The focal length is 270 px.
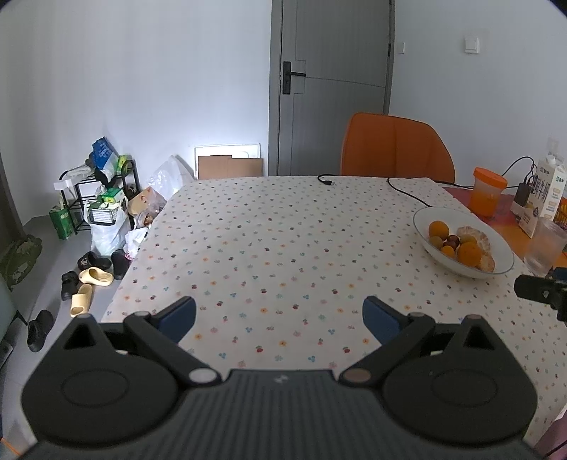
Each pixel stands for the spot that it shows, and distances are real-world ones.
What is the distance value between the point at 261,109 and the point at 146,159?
90.4 cm

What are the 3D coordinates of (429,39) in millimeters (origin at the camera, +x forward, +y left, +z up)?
(1030, -868, 1157)

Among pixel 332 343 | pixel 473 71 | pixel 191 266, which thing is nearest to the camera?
pixel 332 343

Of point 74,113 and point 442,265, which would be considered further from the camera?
point 74,113

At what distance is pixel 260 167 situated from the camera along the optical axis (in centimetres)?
179.5

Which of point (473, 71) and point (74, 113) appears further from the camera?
point (74, 113)

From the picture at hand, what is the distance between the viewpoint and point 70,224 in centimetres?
162.2

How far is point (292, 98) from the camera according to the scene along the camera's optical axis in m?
1.602

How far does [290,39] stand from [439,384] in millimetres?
1872

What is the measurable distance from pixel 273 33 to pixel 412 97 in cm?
98.9

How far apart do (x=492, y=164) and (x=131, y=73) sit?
2.189 metres

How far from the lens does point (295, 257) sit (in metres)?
0.380

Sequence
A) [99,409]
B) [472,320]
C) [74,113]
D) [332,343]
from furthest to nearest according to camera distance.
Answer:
[74,113] > [332,343] > [472,320] > [99,409]

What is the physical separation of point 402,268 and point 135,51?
1984 mm

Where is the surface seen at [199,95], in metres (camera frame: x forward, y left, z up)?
(1.526, 0.547, 0.950)

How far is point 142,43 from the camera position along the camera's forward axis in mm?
1246

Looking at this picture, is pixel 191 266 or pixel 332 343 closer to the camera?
pixel 332 343

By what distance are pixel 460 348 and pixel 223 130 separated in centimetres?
184.9

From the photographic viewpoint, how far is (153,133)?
5.289 ft

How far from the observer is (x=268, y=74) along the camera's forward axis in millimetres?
1511

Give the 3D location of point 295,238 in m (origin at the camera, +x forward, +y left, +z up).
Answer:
(0.421, -0.022, -0.003)

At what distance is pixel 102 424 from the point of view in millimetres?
35

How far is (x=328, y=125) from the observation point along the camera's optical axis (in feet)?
5.673
